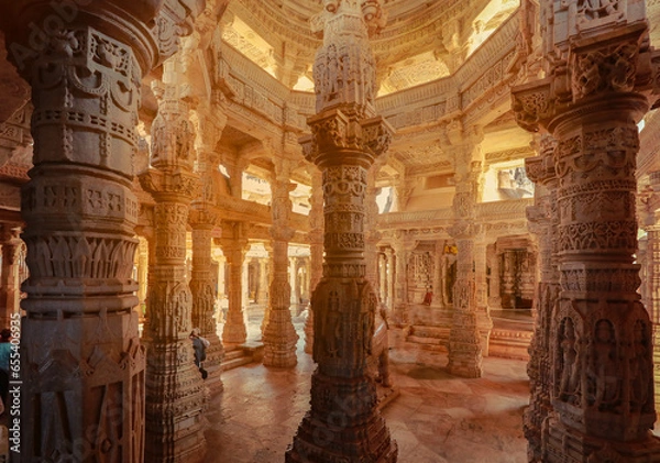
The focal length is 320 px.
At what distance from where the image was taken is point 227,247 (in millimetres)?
12062

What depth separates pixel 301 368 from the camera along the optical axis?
9242 mm

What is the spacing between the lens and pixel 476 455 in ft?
16.0

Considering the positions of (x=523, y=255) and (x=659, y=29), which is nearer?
(x=659, y=29)

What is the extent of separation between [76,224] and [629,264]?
3686 mm

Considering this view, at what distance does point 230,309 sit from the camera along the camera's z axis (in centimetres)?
1138

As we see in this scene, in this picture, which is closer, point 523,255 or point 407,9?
point 407,9

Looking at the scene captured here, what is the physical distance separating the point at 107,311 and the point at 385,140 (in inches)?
127

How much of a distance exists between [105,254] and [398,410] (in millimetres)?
6465

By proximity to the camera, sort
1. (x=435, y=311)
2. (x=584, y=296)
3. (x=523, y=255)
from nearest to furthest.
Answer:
(x=584, y=296) < (x=435, y=311) < (x=523, y=255)

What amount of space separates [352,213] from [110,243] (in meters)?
2.67

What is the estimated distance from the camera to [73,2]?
1.50 m

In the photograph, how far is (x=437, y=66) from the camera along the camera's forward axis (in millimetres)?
13172

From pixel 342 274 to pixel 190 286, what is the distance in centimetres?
466

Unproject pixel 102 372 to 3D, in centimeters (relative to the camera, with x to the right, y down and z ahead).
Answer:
(-107, 66, 151)

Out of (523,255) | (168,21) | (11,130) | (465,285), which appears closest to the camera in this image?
(168,21)

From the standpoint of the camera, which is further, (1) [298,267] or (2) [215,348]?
(1) [298,267]

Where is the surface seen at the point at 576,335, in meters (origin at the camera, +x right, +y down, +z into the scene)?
(1.97, 0.83, 2.56)

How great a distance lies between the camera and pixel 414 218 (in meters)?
14.2

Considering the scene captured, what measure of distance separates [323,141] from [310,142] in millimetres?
375

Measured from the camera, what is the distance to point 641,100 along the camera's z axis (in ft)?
8.00

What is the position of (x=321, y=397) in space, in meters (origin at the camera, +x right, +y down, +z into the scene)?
(-0.10, 1.92, 3.70)

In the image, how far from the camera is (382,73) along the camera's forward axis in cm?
1148
